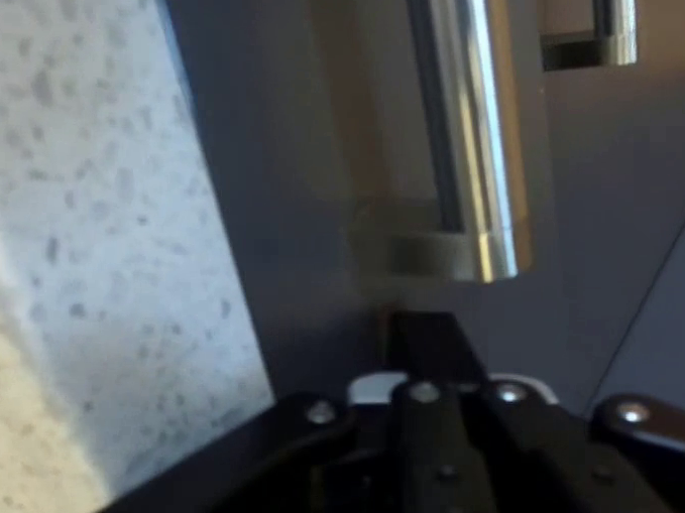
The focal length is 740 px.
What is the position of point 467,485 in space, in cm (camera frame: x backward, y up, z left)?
(-9.6, -3.0, -1.6)

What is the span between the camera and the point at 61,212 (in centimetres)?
9.2

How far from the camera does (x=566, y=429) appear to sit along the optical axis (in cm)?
11.8

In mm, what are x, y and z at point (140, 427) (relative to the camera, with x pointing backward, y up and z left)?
(-107, -25, 30)

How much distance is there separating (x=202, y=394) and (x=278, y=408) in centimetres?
1.3

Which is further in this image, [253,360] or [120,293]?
[253,360]

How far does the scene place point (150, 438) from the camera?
109 mm

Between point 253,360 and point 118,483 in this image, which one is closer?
point 118,483

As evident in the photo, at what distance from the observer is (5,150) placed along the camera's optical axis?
0.280ft

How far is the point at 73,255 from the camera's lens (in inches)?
3.71

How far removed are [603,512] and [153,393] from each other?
0.206 ft

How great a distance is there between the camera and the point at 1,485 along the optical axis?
4.80 inches

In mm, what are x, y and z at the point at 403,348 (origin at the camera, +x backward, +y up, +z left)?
(-152, -19, -12)

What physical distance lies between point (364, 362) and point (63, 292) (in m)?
0.090

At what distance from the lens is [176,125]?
0.350ft

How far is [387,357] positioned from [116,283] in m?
0.089

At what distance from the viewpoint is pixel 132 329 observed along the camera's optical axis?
104 millimetres

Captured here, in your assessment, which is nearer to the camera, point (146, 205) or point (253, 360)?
point (146, 205)

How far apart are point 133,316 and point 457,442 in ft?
0.163

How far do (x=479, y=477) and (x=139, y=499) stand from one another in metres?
0.045

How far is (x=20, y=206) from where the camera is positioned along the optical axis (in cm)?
8.7
